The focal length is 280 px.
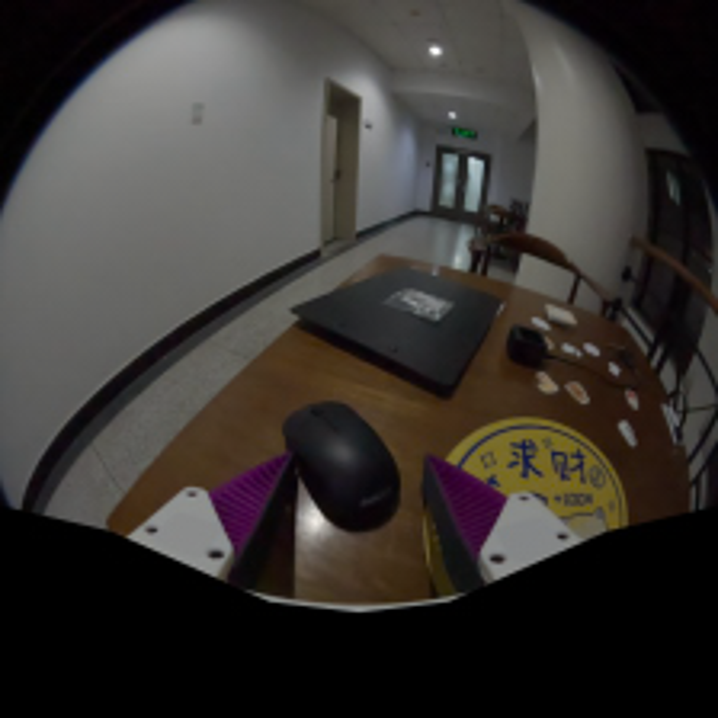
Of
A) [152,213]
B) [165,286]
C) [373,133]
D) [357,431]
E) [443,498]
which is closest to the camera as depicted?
[443,498]

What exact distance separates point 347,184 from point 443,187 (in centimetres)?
402.4

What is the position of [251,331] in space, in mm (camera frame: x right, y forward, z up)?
(-716, 1766, 175)

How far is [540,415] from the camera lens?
9.95 inches

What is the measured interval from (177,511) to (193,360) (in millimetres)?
1708

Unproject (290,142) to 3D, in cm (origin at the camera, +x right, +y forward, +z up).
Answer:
(-59.8, 182.1, 185.5)

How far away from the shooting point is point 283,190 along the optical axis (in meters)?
2.05

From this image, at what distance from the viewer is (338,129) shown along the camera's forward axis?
8.814ft

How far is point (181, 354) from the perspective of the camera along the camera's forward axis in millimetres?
1537

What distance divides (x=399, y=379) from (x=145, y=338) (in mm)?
1688

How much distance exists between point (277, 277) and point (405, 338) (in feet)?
7.78

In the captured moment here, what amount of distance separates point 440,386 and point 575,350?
295mm

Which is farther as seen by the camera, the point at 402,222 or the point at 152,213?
the point at 402,222

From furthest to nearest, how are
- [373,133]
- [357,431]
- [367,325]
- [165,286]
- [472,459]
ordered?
1. [373,133]
2. [165,286]
3. [367,325]
4. [472,459]
5. [357,431]

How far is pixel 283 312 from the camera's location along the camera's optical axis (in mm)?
1985

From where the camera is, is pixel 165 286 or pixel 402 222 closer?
pixel 165 286

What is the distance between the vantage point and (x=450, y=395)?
0.911ft

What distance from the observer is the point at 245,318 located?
74.53 inches

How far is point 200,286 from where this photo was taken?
5.394 feet

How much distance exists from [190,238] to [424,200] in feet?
21.07

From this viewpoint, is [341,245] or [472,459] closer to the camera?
[472,459]

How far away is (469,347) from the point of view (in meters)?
0.33

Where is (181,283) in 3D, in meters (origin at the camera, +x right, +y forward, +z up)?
(-1.135, 1.476, 0.473)
